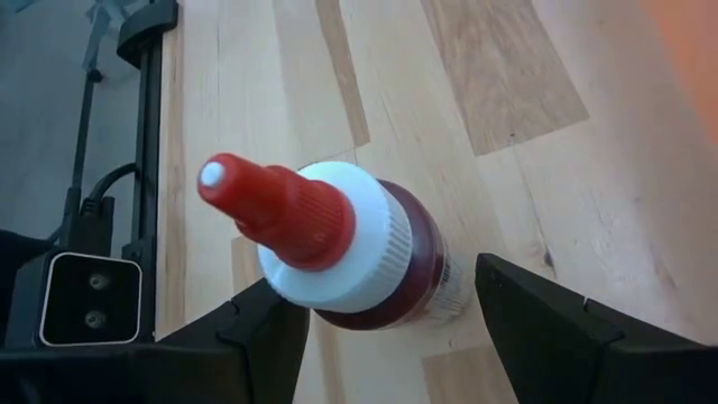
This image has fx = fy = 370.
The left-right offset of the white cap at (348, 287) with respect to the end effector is 13 millimetres left.
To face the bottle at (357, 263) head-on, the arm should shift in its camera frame up.
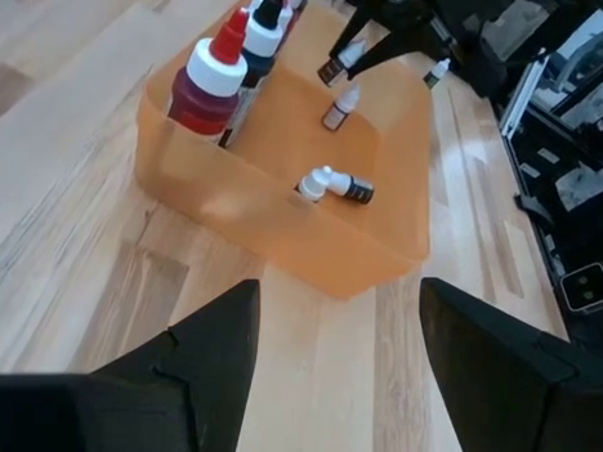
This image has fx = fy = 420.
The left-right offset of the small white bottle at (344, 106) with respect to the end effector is 25 millimetres right.
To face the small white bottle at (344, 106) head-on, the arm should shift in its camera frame up.
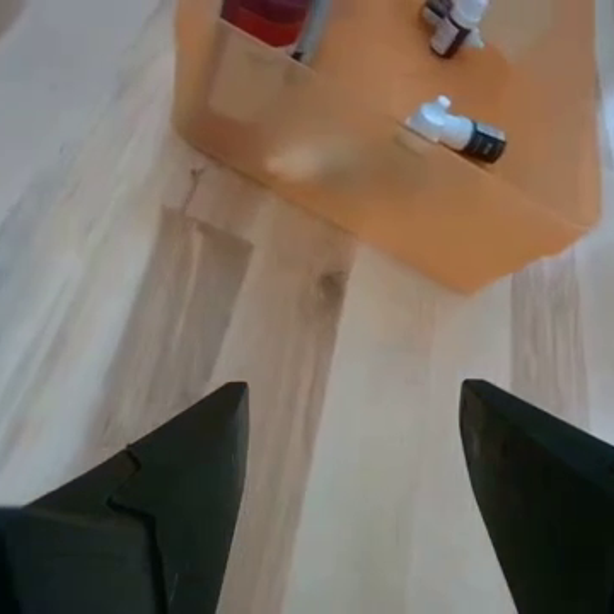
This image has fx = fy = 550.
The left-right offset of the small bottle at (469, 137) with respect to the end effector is 78 millimetres right.
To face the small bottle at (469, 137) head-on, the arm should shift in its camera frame up.
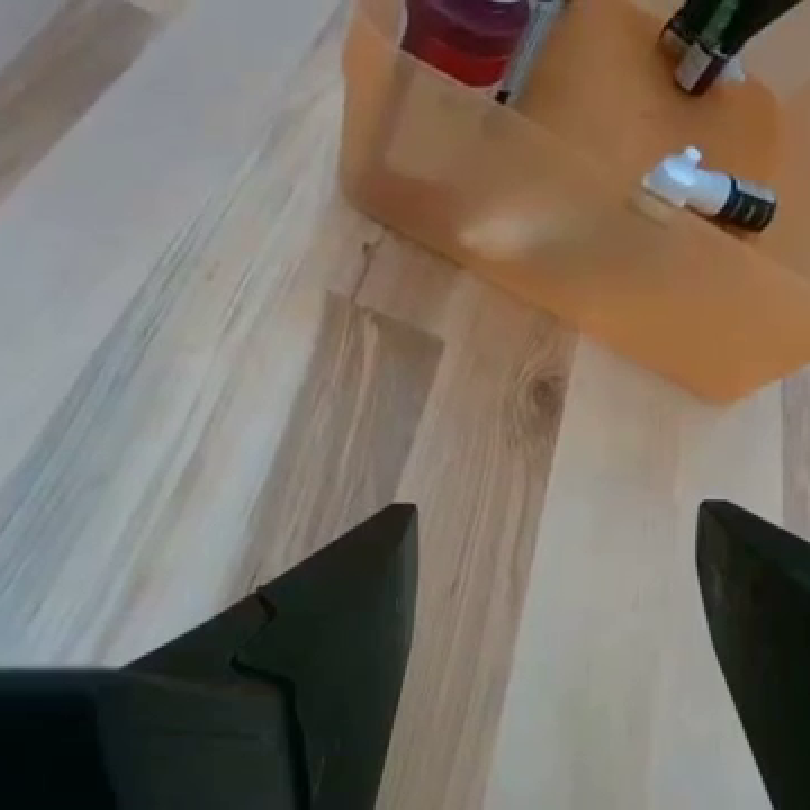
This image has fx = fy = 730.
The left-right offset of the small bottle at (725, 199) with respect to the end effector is 86 millimetres right.
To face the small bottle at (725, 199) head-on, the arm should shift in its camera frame up.
